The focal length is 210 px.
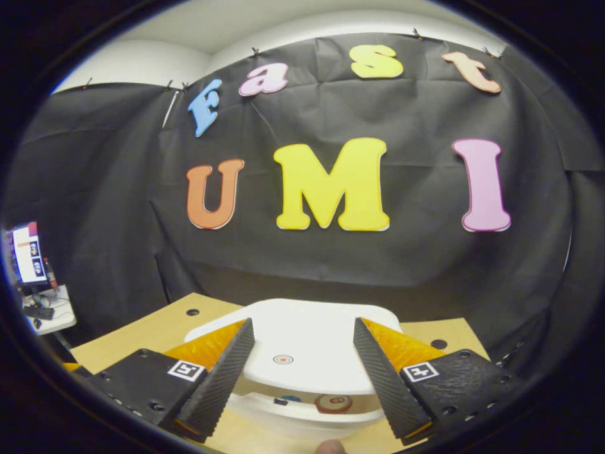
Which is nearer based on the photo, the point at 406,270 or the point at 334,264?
the point at 406,270

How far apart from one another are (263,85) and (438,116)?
68.2cm

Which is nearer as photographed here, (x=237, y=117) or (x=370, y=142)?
(x=370, y=142)

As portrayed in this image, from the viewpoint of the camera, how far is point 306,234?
64.0cm

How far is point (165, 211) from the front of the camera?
0.86 m

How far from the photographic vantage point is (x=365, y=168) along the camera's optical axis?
545mm

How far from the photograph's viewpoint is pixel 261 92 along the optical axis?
2.160 feet

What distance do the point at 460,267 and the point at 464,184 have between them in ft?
0.89

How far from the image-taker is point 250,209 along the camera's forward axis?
706mm

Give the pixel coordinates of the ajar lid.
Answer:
[305, 354]

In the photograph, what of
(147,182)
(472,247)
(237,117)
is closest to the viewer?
(472,247)

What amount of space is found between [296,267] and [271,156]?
17.01 inches

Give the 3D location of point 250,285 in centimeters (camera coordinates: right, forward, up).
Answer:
(-20.0, 73.2, -24.8)

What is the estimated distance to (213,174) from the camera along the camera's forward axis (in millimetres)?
767

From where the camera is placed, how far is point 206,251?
799 mm

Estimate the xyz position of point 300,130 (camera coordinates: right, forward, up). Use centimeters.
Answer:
(-1.0, 60.8, 36.2)

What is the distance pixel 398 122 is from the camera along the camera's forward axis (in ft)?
1.61

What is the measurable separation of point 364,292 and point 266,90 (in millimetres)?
927
